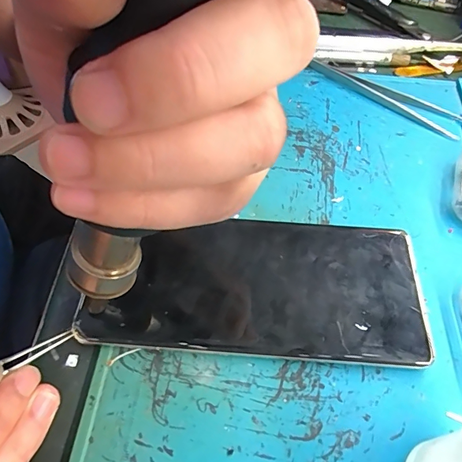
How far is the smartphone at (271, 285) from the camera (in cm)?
19.7
